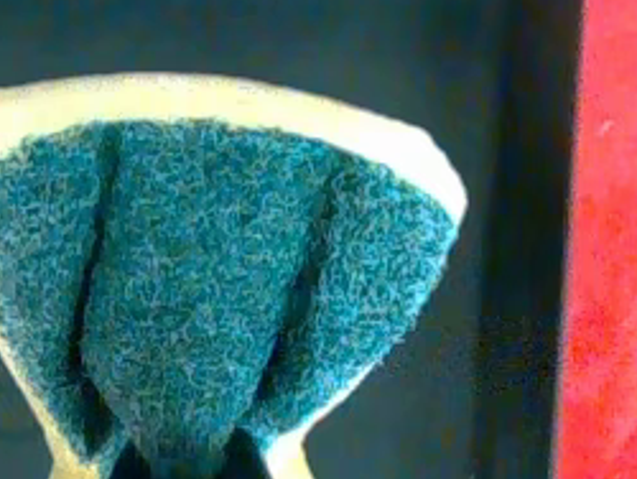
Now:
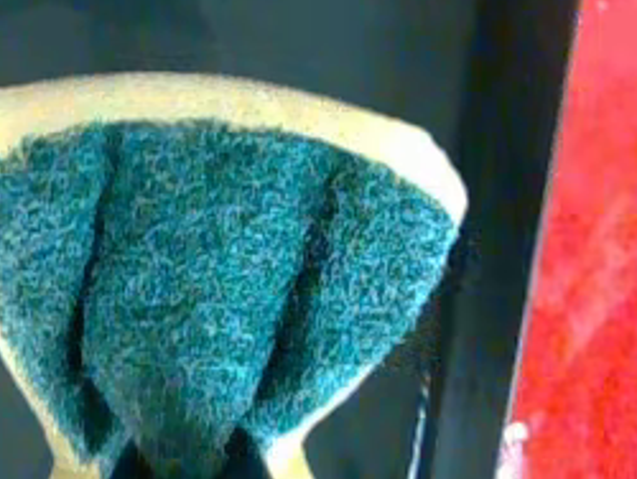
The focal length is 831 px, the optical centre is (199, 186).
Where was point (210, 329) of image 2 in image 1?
moved
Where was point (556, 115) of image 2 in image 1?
[568, 197]
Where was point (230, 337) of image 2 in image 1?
moved
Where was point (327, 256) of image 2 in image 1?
moved
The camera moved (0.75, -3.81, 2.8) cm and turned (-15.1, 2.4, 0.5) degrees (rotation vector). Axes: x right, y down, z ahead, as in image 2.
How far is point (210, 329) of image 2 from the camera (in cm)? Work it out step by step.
Same point in image 1: it moved, so can't triangulate
Estimated depth ≈ 8.2 cm
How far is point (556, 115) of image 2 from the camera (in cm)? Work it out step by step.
Same point in image 1: (568, 197)
Lens distortion: small
Corrected for the turn = (568, 197) rotated by (15.1, -2.4, -0.5) degrees = (537, -28)
Parallax in y = -28 - 115 = -143 px
Pixels from centre = -28 - 186 = -214 px
Depth = (focal length · move down - pixels from centre · move ahead) / parallax = (831 · (-3.81) - (-214) · 2.8) / (-143) = (-3166.11 - (-599.2)) / (-143) = -2566.91 / (-143) = 18.0 cm
